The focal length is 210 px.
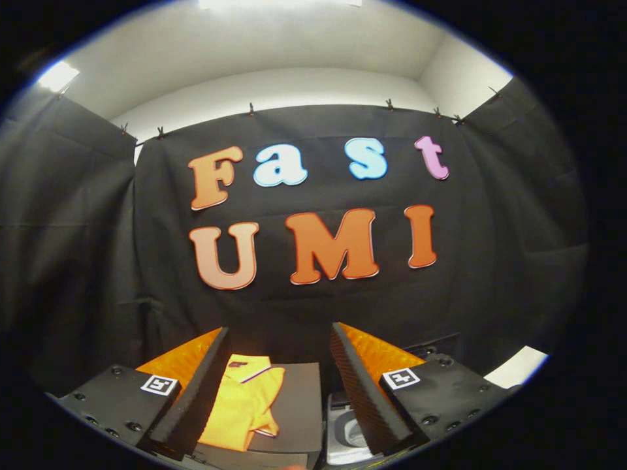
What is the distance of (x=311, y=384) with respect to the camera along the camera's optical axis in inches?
13.95

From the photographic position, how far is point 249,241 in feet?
2.925

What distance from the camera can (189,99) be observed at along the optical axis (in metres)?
1.133

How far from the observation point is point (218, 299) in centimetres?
88.4

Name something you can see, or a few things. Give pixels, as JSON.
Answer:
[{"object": "washing machine", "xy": [346, 436]}, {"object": "yellow shirt", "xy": [241, 405]}]

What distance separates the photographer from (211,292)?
88.4cm

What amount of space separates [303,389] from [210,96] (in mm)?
1906

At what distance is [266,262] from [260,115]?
3.052 feet

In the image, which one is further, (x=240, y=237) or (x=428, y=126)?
(x=428, y=126)

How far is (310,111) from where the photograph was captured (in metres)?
1.024

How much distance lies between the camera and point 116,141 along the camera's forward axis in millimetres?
667

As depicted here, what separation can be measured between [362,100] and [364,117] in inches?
12.48

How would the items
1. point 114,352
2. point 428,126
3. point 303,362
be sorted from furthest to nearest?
point 428,126 → point 303,362 → point 114,352

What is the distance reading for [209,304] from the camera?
882 mm

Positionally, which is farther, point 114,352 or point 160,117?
point 160,117

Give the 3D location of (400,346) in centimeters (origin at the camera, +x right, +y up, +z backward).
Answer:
(47.0, -62.6, -88.1)

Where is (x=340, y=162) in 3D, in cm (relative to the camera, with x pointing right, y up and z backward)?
(13.8, 39.1, -96.2)

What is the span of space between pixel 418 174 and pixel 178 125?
1.535 m
